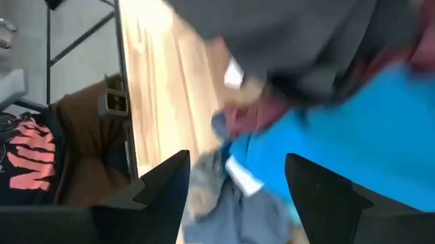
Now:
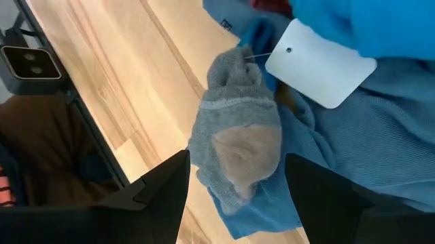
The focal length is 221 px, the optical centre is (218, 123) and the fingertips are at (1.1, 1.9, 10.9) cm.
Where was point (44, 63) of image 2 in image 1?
[122, 104]
